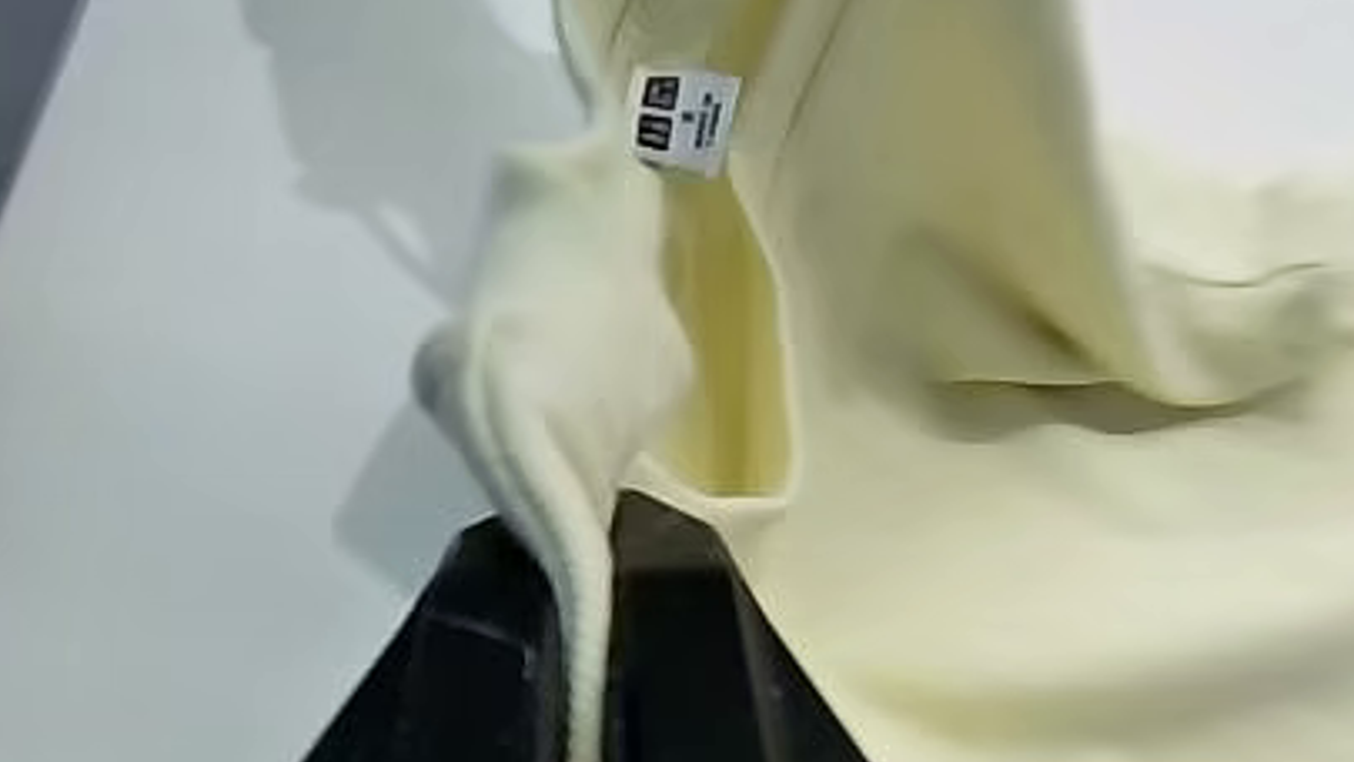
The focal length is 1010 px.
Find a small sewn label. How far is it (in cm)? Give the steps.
Location: (683, 111)
Edges: (670, 171), (690, 69)
Apparent size = sqrt((690 - 670)^2 + (171 - 69)^2) = 104 px
Real size ≈ 1.5 cm
Depth = focal length * real size / apparent size = 1010 * 1.5 / 104 = 14.6 cm
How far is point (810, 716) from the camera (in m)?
0.064
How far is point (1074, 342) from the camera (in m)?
0.254
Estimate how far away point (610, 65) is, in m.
0.136
